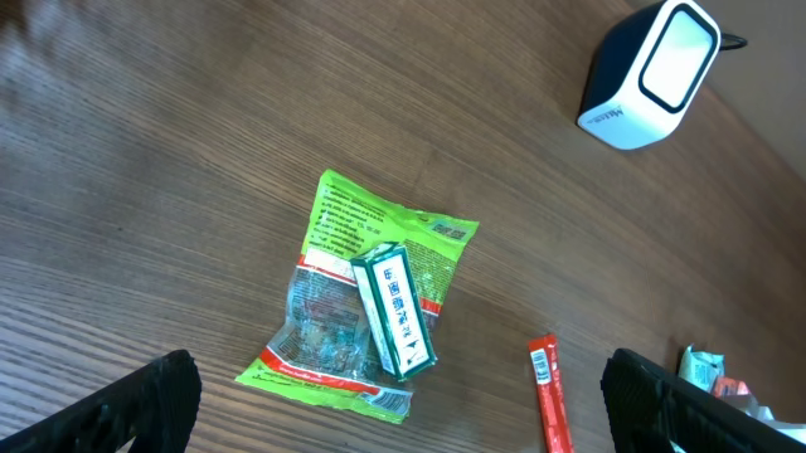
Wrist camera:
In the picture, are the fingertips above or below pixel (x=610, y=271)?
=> The fingertips appear below pixel (x=610, y=271) in the picture.
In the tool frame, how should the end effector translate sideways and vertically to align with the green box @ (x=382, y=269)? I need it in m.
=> The in-plane displacement from the gripper axis to the green box @ (x=382, y=269) amounts to 0.015 meters to the left and 0.079 meters down.
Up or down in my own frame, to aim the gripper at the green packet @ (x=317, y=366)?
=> For pointing at the green packet @ (x=317, y=366), the required vertical shift in the tool frame is down.
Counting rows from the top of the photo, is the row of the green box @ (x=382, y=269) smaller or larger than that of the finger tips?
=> The row number is smaller for the green box @ (x=382, y=269).
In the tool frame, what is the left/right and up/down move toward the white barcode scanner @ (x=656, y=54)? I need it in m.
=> Aligning the claw with the white barcode scanner @ (x=656, y=54) in the tool frame takes 0.233 meters to the right and 0.051 meters up.
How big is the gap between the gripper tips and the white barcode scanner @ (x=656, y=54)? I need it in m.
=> Around 0.411 meters to the white barcode scanner @ (x=656, y=54).
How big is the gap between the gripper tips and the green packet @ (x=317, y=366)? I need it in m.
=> Around 0.205 meters to the green packet @ (x=317, y=366).
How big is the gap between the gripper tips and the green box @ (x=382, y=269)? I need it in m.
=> Around 0.189 meters to the green box @ (x=382, y=269).
